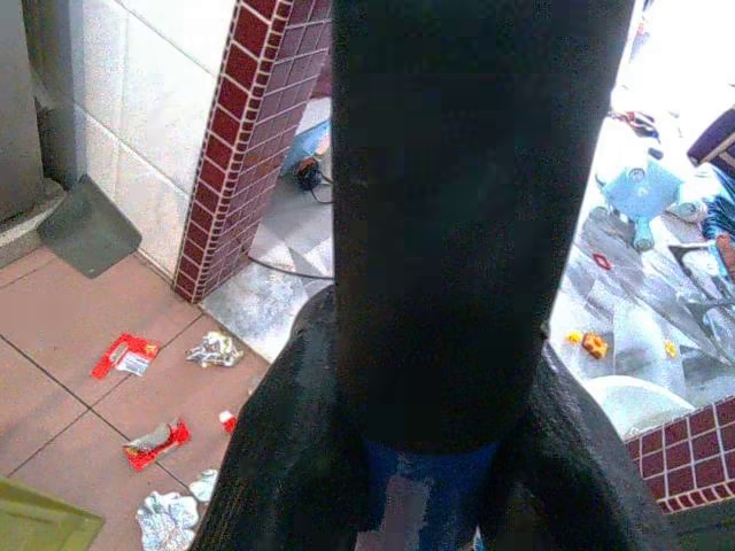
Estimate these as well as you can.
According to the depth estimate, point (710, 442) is 76 centimeters from the camera.
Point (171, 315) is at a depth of 97 centimeters.
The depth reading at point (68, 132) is 91 centimeters.
